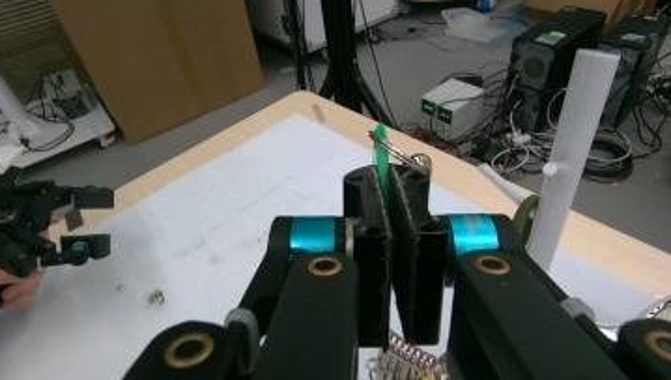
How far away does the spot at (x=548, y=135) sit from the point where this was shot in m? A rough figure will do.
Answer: 1.5
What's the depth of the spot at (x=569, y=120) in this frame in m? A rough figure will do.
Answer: 0.2
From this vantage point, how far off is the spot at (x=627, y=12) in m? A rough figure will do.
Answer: 2.0
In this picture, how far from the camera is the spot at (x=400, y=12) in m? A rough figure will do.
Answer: 2.6
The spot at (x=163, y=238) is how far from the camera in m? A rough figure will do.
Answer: 0.5
